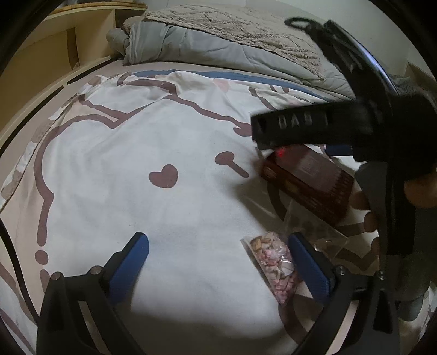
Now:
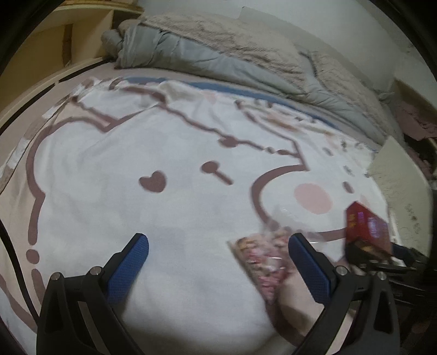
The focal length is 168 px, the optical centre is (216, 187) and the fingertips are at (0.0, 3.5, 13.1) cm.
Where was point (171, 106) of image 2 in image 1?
[181, 97]
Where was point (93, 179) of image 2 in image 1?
[101, 177]
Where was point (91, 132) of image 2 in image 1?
[99, 129]
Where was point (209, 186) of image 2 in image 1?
[223, 179]
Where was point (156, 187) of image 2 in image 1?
[166, 183]
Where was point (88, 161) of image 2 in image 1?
[96, 159]
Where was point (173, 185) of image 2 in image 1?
[184, 180]
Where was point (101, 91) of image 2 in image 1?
[108, 88]
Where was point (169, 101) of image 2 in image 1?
[180, 92]
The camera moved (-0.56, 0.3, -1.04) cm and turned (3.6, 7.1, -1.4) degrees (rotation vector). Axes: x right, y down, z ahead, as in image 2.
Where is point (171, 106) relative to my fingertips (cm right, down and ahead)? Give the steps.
In image 1: (181, 97)
Lens distortion: too large to triangulate
Estimated depth ≈ 22.2 cm
Right of the camera ≈ -6.7 cm
Down from the camera ≈ -11.9 cm
Offset = (right, down, depth) - fingertips = (-6.7, -11.9, 22.2) - (0.0, 3.5, 13.1) = (-6.7, -15.4, 9.1) cm
Would closing now pinch that exact spot? no
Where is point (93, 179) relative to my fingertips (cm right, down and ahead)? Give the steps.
In image 1: (101, 177)
Lens distortion: too large to triangulate
Estimated depth ≈ 11.8 cm
Right of the camera ≈ -10.8 cm
Down from the camera ≈ -0.7 cm
Offset = (right, down, depth) - fingertips = (-10.8, -0.7, 11.8) - (0.0, 3.5, 13.1) = (-10.8, -4.2, -1.3) cm
Would closing now pinch that exact spot? no
